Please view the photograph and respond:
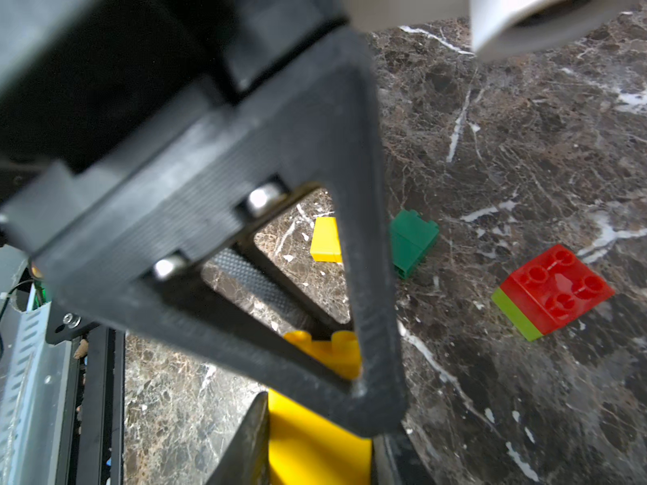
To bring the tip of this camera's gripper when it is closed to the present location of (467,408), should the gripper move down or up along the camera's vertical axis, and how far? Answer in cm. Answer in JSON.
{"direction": "down", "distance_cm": 3.8}

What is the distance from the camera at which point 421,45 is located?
0.318m

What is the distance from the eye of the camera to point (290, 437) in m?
0.082

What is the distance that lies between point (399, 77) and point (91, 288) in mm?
335

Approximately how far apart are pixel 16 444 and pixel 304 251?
0.287 metres

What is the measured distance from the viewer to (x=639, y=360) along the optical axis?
0.153 metres

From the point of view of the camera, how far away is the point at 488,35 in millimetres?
68

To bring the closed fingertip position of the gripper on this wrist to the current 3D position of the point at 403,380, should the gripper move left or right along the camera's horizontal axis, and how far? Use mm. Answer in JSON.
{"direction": "right", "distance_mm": 21}

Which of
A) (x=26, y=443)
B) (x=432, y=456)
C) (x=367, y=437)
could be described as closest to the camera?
(x=367, y=437)

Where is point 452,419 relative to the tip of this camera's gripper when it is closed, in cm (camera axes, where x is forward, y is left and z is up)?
(6.6, -7.8, -4.4)

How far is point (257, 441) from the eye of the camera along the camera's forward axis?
0.072 m

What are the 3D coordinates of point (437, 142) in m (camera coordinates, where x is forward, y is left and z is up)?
(0.252, -0.102, 0.084)

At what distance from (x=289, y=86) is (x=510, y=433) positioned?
0.644 feet

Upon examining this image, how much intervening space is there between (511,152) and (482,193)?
4.5 centimetres

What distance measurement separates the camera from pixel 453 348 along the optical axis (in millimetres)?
177

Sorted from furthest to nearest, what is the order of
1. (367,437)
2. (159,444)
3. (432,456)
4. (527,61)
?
1. (527,61)
2. (159,444)
3. (432,456)
4. (367,437)

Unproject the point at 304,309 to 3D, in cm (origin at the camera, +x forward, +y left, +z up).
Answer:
(9.8, 0.7, -2.3)

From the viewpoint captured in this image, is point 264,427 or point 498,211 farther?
point 498,211

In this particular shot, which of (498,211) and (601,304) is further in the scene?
(498,211)

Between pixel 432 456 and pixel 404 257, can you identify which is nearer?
pixel 432 456

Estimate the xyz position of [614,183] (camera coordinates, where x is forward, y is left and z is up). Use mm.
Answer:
(199, -204, 39)

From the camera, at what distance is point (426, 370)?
0.175m

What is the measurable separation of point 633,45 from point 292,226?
1.076ft

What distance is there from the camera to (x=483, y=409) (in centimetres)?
15.9

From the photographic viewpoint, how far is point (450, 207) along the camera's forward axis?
221 mm

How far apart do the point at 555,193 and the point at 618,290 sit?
7.1cm

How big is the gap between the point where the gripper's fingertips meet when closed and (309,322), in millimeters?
26
